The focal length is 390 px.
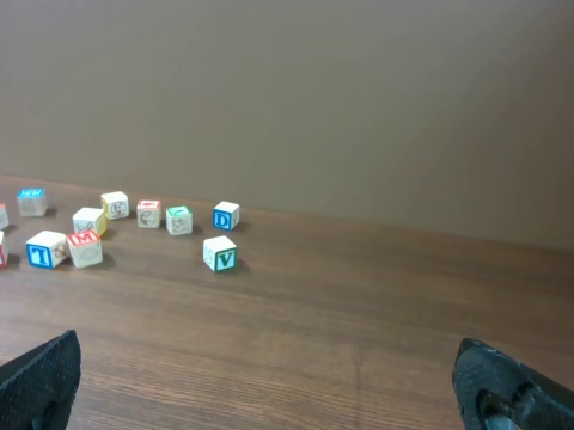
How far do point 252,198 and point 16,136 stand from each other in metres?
0.408

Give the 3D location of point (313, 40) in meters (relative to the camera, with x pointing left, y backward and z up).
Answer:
(-0.036, -0.529, 0.239)

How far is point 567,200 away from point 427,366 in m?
0.405

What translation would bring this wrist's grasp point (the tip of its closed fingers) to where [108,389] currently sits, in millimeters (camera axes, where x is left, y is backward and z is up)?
(134, -199, -102)

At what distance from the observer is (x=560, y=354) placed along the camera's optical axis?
399mm

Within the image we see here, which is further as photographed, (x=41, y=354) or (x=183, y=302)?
(x=183, y=302)

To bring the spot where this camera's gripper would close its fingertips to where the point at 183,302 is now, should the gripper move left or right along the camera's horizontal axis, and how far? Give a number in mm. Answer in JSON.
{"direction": "left", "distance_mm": 103}

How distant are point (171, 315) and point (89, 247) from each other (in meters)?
0.136

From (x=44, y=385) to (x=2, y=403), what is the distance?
0.012 m

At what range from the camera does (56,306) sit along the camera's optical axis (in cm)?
37.0

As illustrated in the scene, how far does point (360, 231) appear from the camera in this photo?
0.605 m

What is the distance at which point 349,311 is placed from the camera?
1.383 feet

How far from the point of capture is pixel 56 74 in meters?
0.571

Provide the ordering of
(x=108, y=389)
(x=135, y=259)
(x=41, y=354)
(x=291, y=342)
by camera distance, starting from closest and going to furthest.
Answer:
(x=41, y=354)
(x=108, y=389)
(x=291, y=342)
(x=135, y=259)

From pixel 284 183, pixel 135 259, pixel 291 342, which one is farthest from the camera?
pixel 284 183

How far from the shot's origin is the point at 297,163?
603mm

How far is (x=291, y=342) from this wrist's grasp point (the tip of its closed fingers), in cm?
28.7

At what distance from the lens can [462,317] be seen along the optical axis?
0.435 m

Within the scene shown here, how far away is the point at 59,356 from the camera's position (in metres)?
0.083

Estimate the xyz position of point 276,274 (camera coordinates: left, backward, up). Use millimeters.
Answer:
(13, -470, -71)

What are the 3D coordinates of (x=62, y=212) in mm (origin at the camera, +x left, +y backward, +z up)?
(328, -549, 4)

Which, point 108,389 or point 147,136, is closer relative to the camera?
point 108,389

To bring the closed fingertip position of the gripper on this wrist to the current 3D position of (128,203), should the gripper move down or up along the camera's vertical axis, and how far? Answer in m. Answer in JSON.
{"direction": "up", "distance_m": 0.051}

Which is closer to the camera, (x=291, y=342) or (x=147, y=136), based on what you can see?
(x=291, y=342)

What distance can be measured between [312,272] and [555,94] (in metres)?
0.408

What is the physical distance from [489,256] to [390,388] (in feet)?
1.098

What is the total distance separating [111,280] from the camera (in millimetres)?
418
